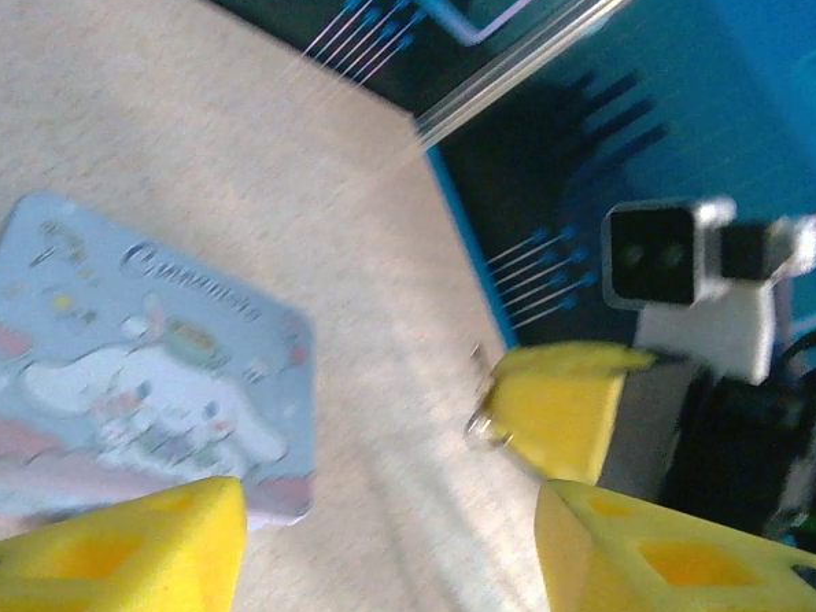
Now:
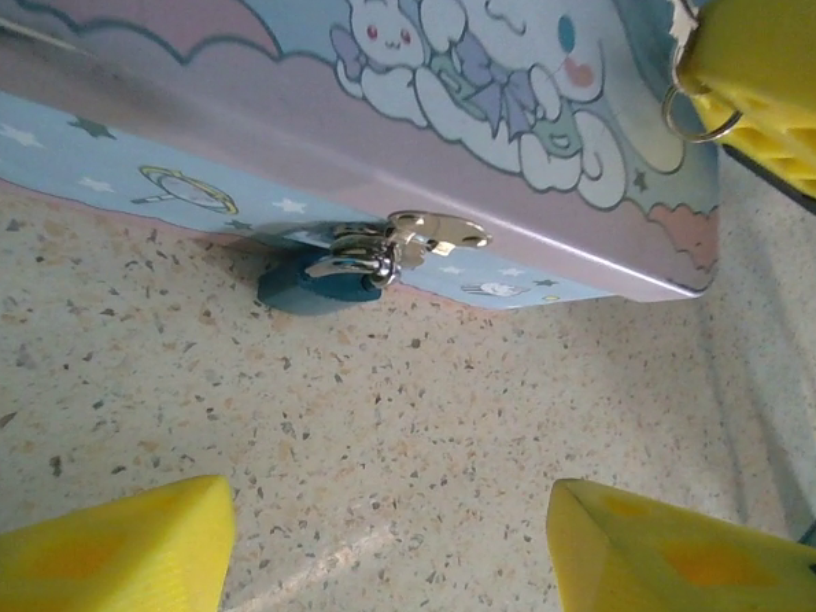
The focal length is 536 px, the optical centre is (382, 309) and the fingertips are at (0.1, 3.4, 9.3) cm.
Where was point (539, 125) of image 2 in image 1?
[193, 454]
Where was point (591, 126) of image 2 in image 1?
[225, 448]
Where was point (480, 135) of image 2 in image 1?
[156, 466]
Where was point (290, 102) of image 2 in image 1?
[68, 470]
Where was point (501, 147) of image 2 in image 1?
[170, 468]
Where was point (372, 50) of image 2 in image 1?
[107, 441]
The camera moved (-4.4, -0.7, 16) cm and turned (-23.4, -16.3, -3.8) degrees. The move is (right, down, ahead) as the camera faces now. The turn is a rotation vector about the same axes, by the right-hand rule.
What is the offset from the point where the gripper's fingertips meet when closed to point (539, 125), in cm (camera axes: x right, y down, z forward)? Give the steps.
In image 1: (193, 454)
Lens distortion: small
Without the rotation = (193, 454) rotated by (23.4, 16.3, 3.8) degrees = (355, 221)
Disparity in x = 355 - 539 = -184 px
Pixels from centre = 355 - 382 = -27 px
Depth = (focal length * move right - pixels from centre * move ahead) / disparity = (536 * (-4.4) - (-27) * 16) / (-184) = (-2358.4 - (-432)) / (-184) = -1926.4 / (-184) = 10.5 cm
Right of the camera = (x - centre x) * depth / focal length = (539 - 382) * 10.5 / 536 = 3.1 cm
Down from the camera = (y - centre y) * depth / focal length = (125 - 309) * 10.5 / 536 = -3.6 cm
Offset = (right, down, depth) - fingertips = (3.1, -3.6, 10.5) - (0.1, 3.4, 9.3) = (3.0, -7.0, 1.2) cm
Would closing now pinch that exact spot? no
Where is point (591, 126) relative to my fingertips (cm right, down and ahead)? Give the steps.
In image 1: (225, 448)
Lens distortion: small
Without the rotation = (225, 448) rotated by (23.4, 16.3, 3.8) degrees = (384, 218)
Disparity in x = 384 - 591 = -207 px
Pixels from centre = 384 - 382 = 2 px
Depth = (focal length * move right - pixels from centre * move ahead) / disparity = (536 * (-4.4) - 2 * 16) / (-207) = (-2358.4 - 32) / (-207) = -2390.4 / (-207) = 11.5 cm
Right of the camera = (x - centre x) * depth / focal length = (591 - 382) * 11.5 / 536 = 4.5 cm
Down from the camera = (y - centre y) * depth / focal length = (126 - 309) * 11.5 / 536 = -3.9 cm
Offset = (right, down, depth) - fingertips = (4.5, -3.9, 11.5) - (0.1, 3.4, 9.3) = (4.4, -7.3, 2.2) cm
Would closing now pinch that exact spot? no
